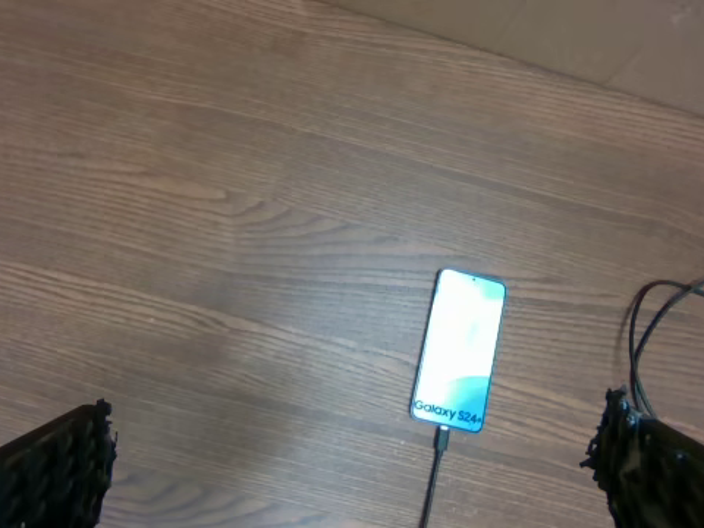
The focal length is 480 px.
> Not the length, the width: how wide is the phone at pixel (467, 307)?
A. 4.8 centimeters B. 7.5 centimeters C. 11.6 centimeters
B
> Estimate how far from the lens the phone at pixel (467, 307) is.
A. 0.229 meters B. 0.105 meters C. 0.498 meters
C
